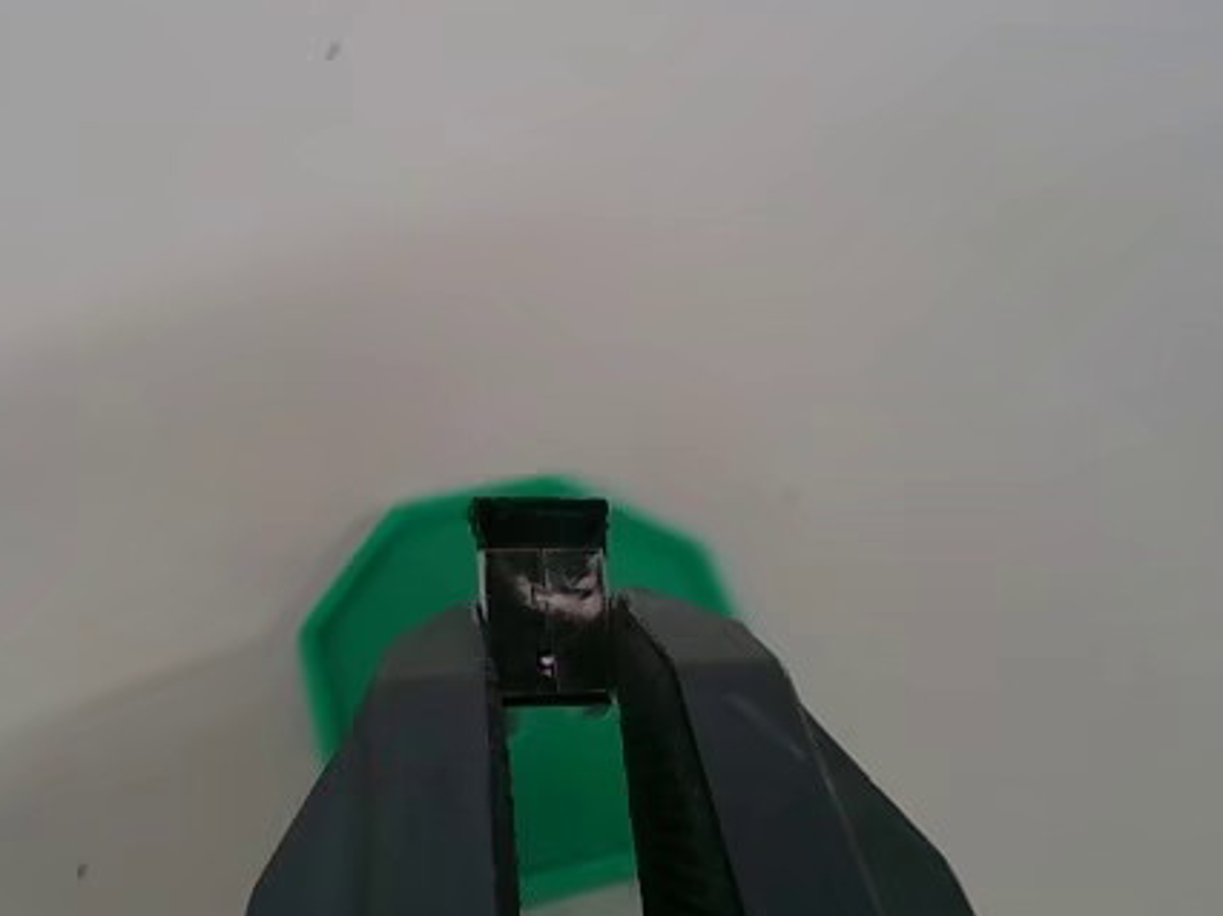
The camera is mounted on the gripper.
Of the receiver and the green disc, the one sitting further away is the green disc.
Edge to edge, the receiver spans 1 centimetre.
